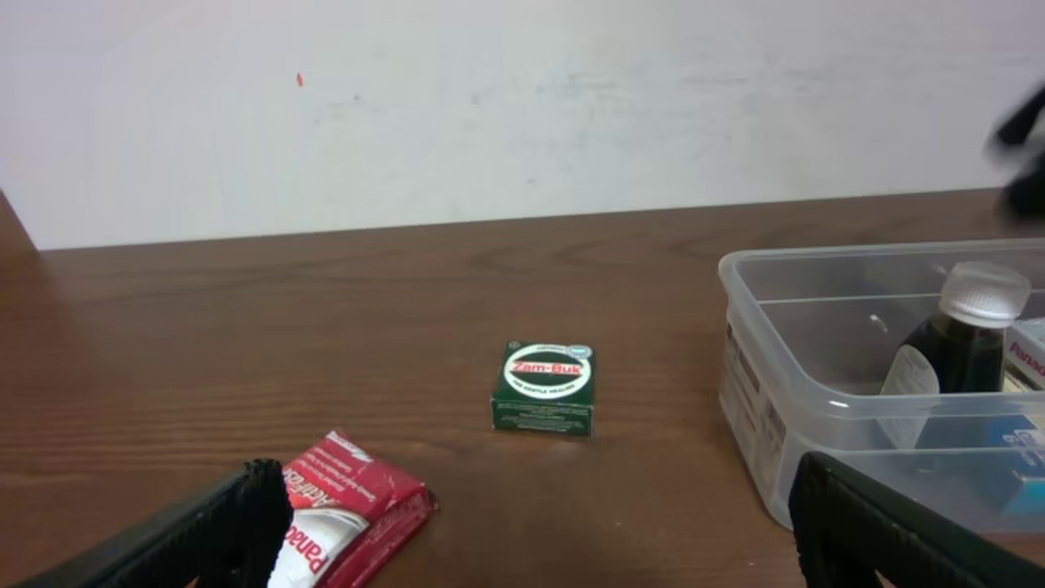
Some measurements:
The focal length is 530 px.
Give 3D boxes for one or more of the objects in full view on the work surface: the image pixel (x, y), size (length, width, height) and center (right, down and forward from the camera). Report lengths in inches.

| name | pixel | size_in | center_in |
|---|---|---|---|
| green Zam-Buk box | [541, 387] | [2.4, 2.0, 1.1] | [0.6, 2.5, 13.5] |

